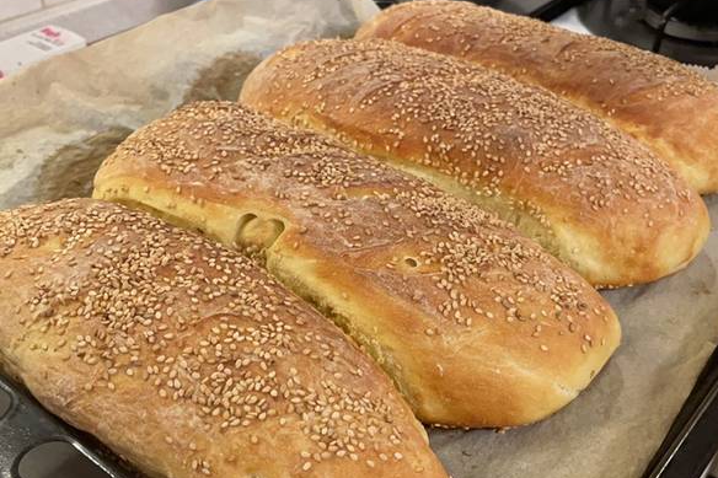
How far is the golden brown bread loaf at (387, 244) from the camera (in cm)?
32.6
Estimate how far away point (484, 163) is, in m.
0.393
